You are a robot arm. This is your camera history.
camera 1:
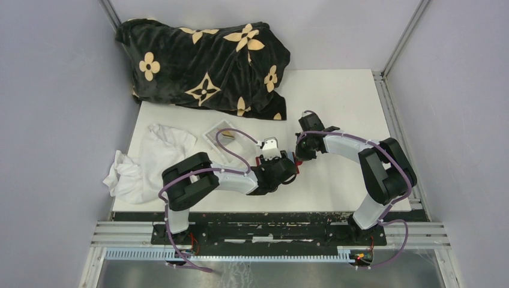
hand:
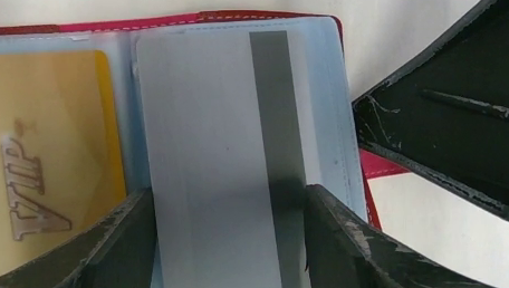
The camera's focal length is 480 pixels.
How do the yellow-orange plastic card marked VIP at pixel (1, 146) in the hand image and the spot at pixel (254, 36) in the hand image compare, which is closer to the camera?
The yellow-orange plastic card marked VIP at pixel (1, 146) in the hand image.
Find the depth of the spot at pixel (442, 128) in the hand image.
14.7 centimetres.
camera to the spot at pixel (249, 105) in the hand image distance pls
15.1 centimetres.
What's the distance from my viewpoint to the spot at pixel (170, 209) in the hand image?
14.2 centimetres.
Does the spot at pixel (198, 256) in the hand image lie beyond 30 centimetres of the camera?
No.
